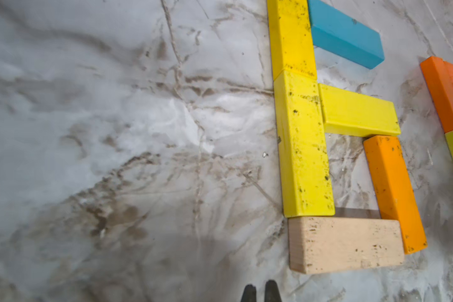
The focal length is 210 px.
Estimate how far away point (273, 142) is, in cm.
14.0
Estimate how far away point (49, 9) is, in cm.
10.1
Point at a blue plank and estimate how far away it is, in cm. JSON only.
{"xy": [339, 34], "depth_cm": 17.9}
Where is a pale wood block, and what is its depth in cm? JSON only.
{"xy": [333, 244], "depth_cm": 12.5}
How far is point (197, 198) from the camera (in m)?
0.11
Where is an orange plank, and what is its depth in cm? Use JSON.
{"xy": [398, 207], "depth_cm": 16.2}
